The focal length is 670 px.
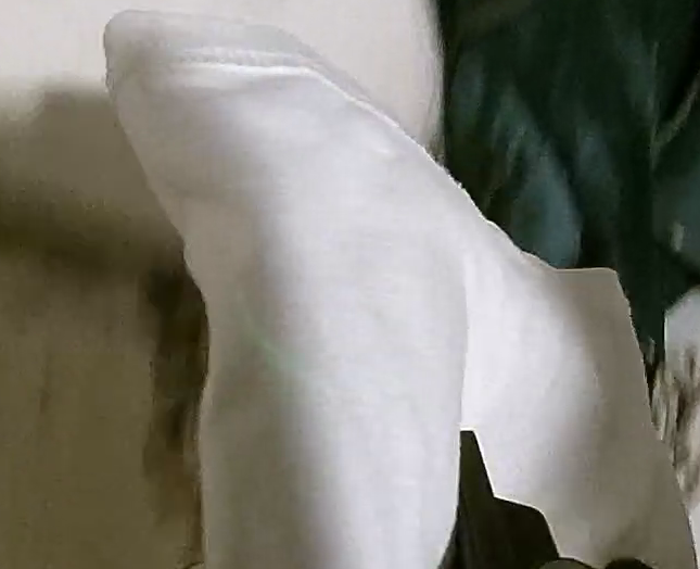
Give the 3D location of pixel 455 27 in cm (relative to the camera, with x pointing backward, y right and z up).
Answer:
(-51.4, 8.6, 21.1)

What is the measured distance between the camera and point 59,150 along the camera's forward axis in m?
0.213

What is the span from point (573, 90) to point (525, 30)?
0.237 ft

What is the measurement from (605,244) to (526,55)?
20.9cm

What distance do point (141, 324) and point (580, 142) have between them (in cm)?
42.4

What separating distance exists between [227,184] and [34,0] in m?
0.132

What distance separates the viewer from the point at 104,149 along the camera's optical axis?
224mm

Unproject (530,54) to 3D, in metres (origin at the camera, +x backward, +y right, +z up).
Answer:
(-0.517, 0.149, 0.191)

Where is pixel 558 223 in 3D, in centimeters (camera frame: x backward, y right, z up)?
(-57.8, 18.8, 5.5)

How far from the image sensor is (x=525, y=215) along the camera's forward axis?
0.549m

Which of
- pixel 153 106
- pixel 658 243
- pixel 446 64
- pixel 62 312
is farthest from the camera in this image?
pixel 658 243

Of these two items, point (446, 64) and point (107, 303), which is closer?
point (107, 303)

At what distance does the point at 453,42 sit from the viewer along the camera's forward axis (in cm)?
52.4

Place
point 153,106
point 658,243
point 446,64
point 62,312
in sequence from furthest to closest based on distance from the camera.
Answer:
point 658,243
point 446,64
point 62,312
point 153,106

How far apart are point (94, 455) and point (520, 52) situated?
442 mm

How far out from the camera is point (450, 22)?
0.515 meters

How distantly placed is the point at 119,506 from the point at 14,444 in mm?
59

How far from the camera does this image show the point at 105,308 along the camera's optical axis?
11.36 inches

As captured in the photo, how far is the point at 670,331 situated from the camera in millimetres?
918

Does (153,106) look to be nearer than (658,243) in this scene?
Yes

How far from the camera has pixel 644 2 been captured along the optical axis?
543mm

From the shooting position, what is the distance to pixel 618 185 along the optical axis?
0.596 m

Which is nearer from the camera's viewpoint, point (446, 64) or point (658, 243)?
point (446, 64)
